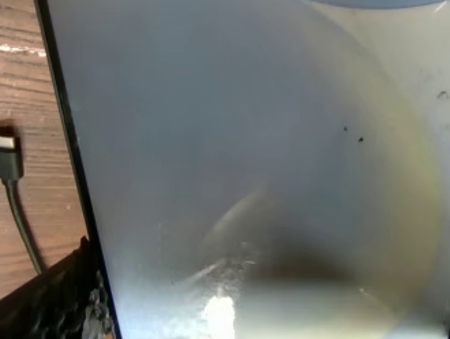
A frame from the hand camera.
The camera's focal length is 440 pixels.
Query: In this image, is the phone located at (x=284, y=8) less than 4 cm from the tips of the fingers? Answer yes or no.
Result: No
